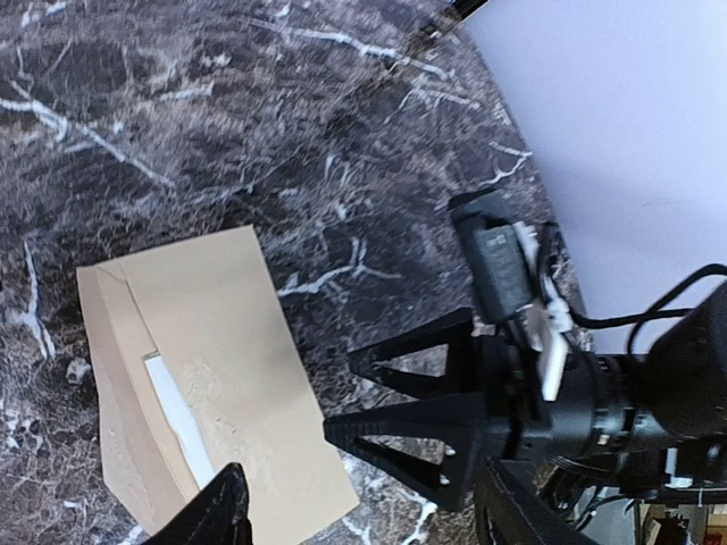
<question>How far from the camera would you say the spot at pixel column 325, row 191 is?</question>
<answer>It's roughly 30.7cm from the lens.</answer>
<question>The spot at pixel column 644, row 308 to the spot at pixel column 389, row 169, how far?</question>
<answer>That's roughly 49.5cm.</answer>
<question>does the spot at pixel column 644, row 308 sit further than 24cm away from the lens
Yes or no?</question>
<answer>Yes.</answer>
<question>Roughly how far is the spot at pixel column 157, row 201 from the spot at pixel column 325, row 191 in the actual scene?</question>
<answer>Looks like 13.2cm.</answer>
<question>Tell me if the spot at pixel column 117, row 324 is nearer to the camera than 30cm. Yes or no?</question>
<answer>Yes.</answer>
